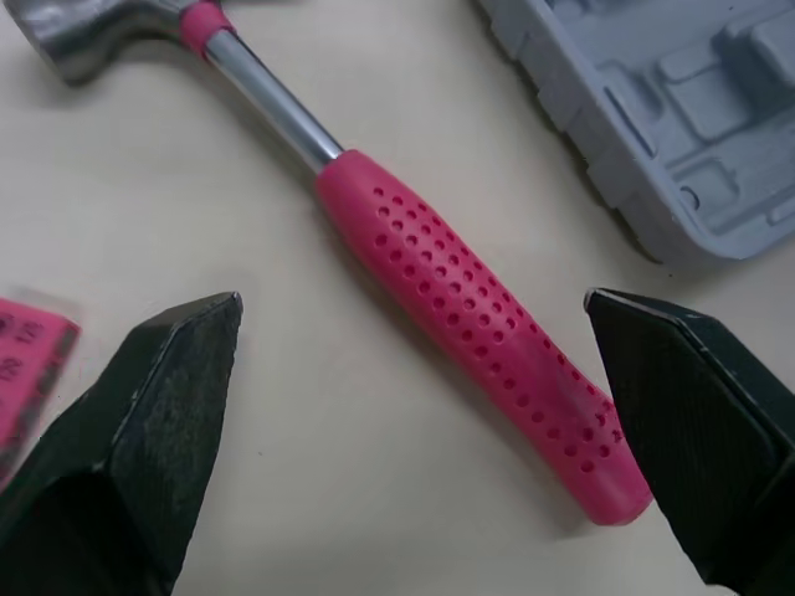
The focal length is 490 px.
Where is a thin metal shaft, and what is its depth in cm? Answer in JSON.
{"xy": [227, 52], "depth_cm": 12.0}
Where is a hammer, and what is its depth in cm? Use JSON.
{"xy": [390, 229], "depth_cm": 11.0}
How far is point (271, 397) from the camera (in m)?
0.111
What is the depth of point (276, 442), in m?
0.108
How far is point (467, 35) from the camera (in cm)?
14.6
